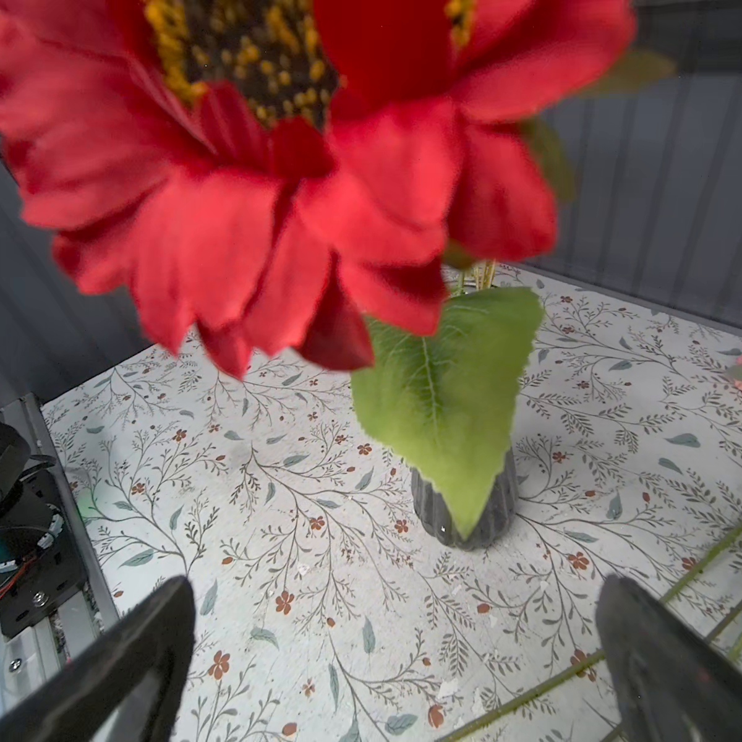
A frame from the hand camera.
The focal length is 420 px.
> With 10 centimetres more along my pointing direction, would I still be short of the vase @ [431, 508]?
yep
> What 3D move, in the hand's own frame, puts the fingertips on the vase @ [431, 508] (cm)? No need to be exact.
2 centimetres to the right, 20 centimetres down, 23 centimetres forward
